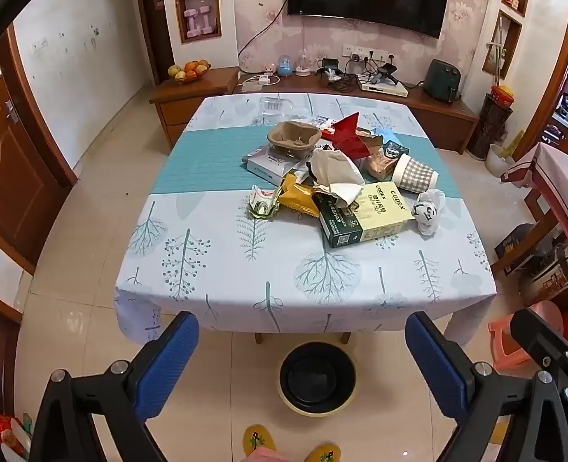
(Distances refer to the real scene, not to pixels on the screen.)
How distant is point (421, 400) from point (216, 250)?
94.7cm

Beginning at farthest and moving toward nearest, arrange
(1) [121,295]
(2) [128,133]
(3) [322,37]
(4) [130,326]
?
(2) [128,133], (3) [322,37], (4) [130,326], (1) [121,295]

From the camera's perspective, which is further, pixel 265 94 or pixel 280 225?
pixel 265 94

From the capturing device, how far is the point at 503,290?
0.950 m

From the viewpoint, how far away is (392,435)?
64.6cm

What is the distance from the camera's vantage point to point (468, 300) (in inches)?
12.96

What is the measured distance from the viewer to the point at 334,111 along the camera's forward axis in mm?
637

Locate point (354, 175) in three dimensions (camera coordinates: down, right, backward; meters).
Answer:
(-0.088, 0.111, -0.387)

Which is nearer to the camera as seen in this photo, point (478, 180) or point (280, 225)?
point (280, 225)

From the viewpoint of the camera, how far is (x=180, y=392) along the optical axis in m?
0.776

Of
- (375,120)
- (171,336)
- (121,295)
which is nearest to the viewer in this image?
(171,336)

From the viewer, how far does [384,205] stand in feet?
1.292

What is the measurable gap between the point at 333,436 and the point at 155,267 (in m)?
0.823

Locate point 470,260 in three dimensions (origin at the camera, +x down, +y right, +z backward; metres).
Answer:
(0.048, 0.328, -0.359)

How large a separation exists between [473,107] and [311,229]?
2111mm

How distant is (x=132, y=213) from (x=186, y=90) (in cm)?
77.5

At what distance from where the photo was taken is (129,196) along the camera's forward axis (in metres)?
1.391

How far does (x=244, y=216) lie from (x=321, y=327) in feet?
0.750

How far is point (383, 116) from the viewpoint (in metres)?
0.631

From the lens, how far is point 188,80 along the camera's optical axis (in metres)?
1.245

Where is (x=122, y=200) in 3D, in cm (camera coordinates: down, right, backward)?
(-20.6, -103.2, -137.8)

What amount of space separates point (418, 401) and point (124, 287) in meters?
1.027
